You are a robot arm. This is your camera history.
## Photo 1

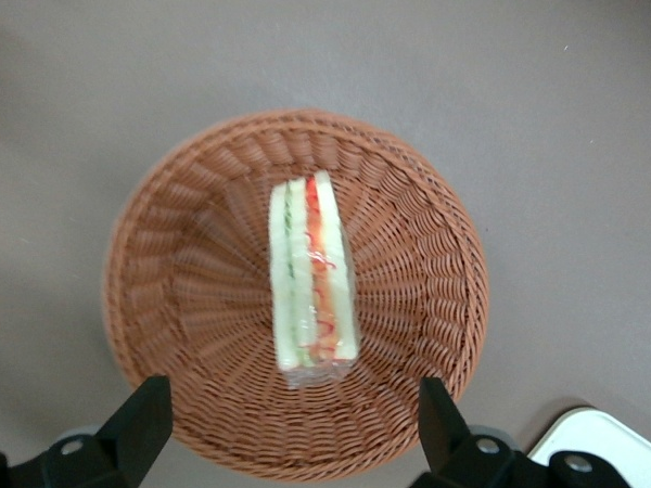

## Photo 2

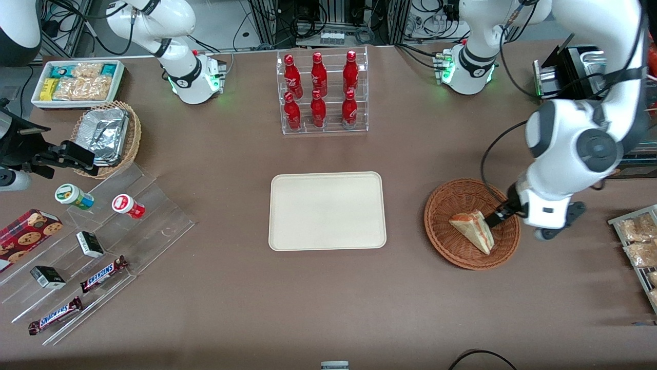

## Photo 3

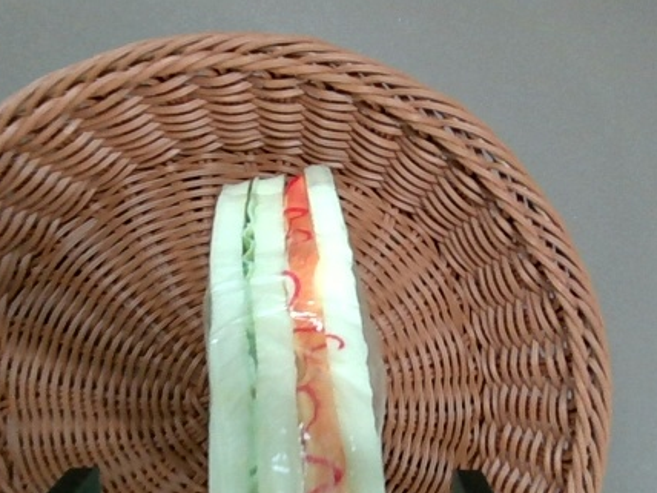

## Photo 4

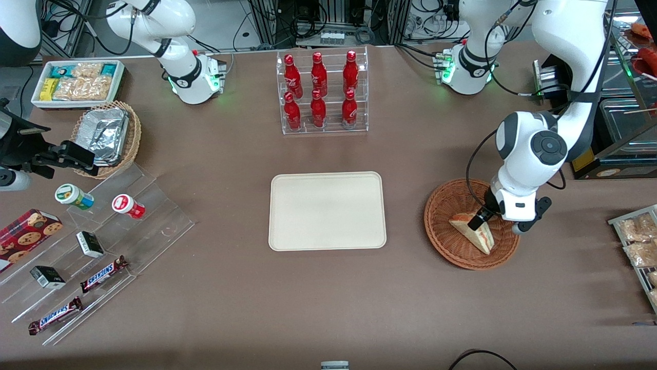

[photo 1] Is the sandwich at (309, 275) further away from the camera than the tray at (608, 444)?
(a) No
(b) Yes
a

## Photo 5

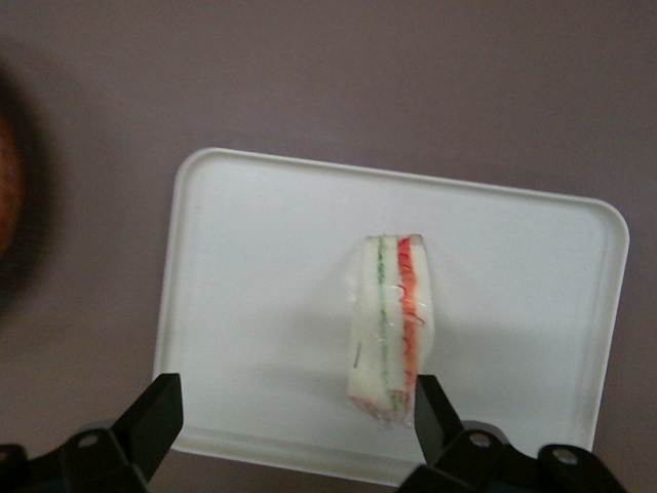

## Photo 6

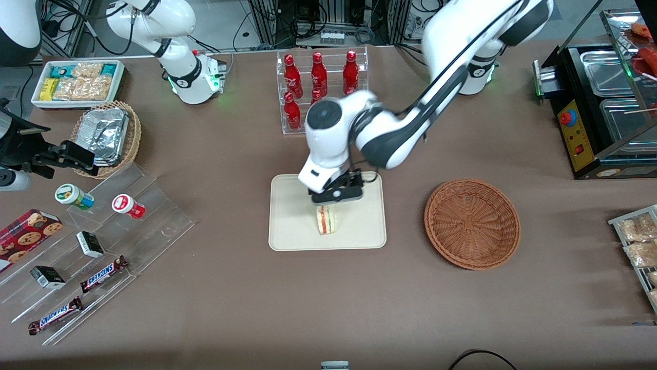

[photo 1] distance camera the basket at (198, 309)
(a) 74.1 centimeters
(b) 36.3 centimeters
b

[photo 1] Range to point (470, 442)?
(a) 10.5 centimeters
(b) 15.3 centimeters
a

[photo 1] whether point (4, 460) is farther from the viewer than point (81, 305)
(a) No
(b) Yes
a

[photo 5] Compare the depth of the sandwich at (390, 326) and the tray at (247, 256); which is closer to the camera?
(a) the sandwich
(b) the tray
a

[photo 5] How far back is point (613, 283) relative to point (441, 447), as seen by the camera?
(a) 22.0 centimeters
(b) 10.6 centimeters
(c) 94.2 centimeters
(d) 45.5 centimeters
a

